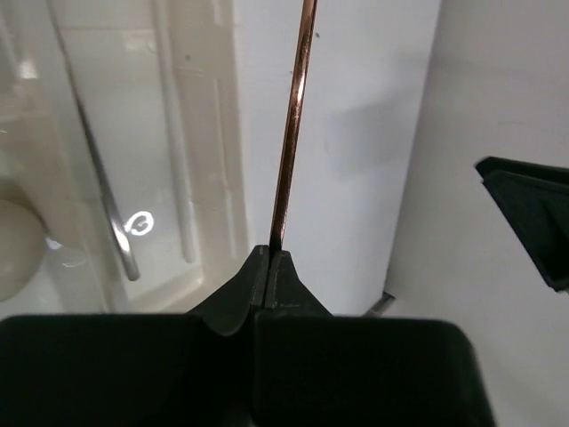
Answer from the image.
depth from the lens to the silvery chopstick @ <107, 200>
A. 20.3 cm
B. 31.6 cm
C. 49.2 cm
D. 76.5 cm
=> A
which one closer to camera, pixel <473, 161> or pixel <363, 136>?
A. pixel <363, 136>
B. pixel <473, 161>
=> A
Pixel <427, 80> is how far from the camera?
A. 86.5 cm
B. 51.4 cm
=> B
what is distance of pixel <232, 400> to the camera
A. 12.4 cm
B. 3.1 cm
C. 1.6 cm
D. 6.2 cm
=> D
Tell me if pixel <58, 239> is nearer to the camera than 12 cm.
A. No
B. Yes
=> A
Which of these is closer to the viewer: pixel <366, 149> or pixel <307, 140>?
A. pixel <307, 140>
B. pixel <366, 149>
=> A
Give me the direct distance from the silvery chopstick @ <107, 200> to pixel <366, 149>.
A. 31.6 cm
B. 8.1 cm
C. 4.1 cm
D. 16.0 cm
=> A
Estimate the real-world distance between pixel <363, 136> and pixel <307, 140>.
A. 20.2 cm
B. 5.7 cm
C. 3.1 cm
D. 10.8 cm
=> D
